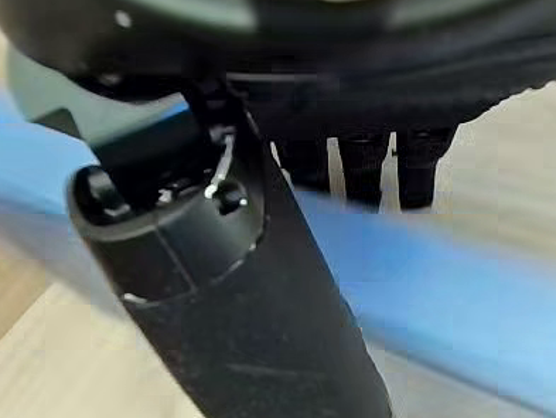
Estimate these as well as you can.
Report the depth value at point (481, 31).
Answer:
Around 52 mm
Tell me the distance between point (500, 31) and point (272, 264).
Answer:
Around 42 mm
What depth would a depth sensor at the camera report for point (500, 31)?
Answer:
Around 53 mm
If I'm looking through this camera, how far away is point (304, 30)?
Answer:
Around 50 mm
